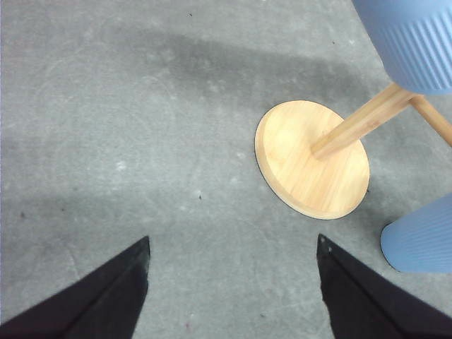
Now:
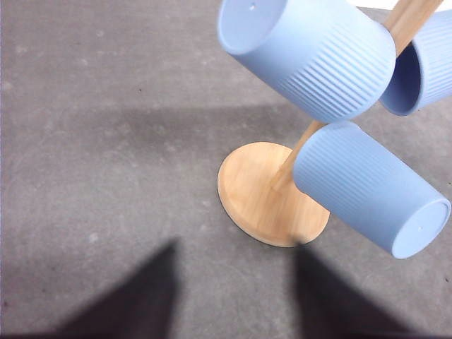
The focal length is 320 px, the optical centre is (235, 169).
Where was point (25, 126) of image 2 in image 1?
[64, 29]
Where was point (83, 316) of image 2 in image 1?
on the gripper
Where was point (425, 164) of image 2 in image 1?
out of view
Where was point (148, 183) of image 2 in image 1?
[184, 120]
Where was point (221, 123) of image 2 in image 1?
[270, 72]
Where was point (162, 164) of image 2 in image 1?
[201, 103]
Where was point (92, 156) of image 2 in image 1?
[130, 78]
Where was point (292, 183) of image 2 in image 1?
[335, 153]
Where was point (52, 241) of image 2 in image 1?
[78, 160]
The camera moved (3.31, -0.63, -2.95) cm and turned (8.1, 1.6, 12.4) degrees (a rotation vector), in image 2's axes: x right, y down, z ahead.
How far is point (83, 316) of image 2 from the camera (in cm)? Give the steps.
Same point in image 1: it moves with the camera, so can't triangulate
Estimated depth ≈ 7.3 cm
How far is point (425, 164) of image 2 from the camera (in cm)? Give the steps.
Same point in image 1: out of view, so can't triangulate
Estimated depth ≈ 55.1 cm
